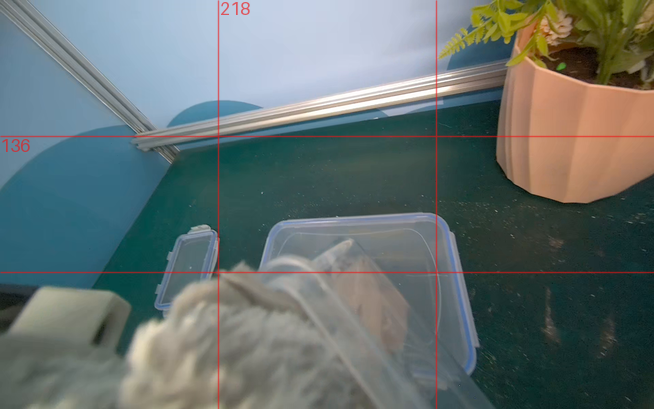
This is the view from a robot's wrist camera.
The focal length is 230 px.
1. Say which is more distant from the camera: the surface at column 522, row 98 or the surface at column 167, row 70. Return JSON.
{"result": "surface at column 167, row 70"}
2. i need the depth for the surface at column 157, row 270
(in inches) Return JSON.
{"result_in": 18.5}
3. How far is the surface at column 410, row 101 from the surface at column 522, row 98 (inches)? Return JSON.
{"result_in": 8.3}
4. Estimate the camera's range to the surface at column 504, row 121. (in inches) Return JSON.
{"result_in": 13.0}
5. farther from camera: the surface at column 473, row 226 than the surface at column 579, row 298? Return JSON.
{"result": true}
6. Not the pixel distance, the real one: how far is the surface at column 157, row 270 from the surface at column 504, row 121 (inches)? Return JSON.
{"result_in": 26.3}
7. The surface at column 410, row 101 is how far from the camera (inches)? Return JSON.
{"result_in": 18.1}
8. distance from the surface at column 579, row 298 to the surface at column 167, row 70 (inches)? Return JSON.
{"result_in": 31.6}
